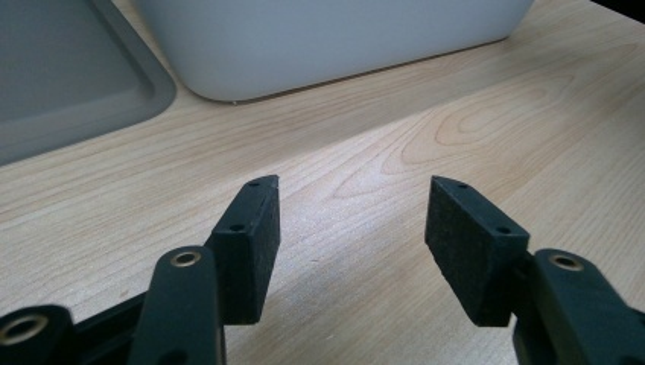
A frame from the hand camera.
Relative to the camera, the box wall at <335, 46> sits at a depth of 19.0 centimetres.
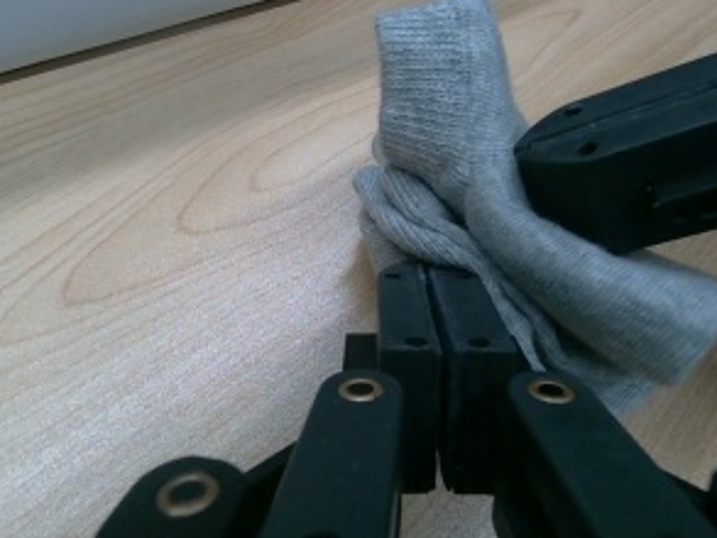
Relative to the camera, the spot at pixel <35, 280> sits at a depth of 11.9 centimetres.
